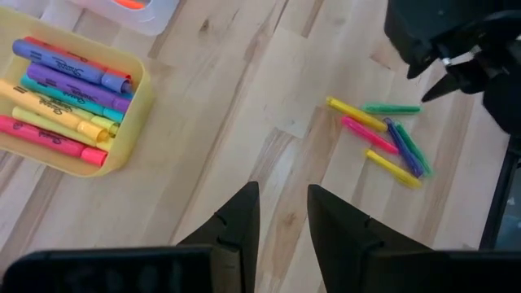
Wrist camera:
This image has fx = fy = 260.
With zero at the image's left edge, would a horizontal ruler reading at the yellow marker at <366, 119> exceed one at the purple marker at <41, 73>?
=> yes
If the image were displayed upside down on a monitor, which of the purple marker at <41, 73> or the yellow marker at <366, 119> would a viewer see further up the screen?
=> the yellow marker
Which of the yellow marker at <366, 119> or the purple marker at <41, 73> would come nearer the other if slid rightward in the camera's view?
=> the purple marker
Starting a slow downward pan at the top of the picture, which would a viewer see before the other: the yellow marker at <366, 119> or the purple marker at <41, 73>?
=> the purple marker
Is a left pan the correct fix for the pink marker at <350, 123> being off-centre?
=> no
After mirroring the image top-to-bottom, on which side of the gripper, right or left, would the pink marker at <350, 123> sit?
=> right
